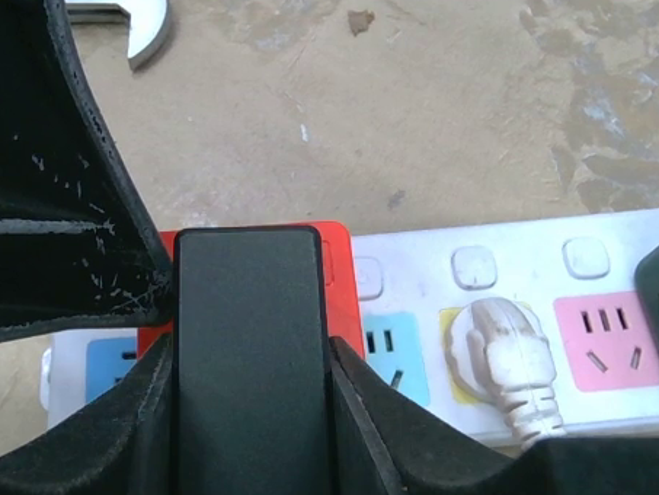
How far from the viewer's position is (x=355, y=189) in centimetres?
28.3

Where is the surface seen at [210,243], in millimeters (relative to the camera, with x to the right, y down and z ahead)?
(-24, -1, 122)

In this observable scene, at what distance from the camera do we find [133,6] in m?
0.30

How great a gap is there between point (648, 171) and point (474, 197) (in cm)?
7.9

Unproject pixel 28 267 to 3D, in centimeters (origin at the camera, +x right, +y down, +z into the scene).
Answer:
(-5.9, 0.4, 11.7)

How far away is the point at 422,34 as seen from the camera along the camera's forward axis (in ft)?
1.05

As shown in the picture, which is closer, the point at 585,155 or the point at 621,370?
the point at 621,370

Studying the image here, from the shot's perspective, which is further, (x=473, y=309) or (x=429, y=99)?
(x=429, y=99)

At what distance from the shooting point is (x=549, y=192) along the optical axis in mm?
287

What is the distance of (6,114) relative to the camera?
100 mm

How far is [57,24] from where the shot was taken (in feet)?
0.31

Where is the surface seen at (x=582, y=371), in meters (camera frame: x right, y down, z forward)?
(0.086, 0.042, 0.225)

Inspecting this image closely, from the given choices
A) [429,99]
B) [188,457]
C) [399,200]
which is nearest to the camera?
[188,457]

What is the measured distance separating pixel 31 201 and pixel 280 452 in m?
0.06

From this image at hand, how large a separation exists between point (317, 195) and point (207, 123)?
2.54 inches

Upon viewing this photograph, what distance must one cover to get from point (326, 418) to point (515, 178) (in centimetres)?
20.5

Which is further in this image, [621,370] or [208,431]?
[621,370]

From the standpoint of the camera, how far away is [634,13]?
33.2 centimetres

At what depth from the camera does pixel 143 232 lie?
5.16 inches

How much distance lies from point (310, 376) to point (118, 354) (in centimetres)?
12.5

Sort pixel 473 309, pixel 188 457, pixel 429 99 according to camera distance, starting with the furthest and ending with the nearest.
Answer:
pixel 429 99 → pixel 473 309 → pixel 188 457

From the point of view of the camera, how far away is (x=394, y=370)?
22.1 cm

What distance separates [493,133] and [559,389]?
0.13m
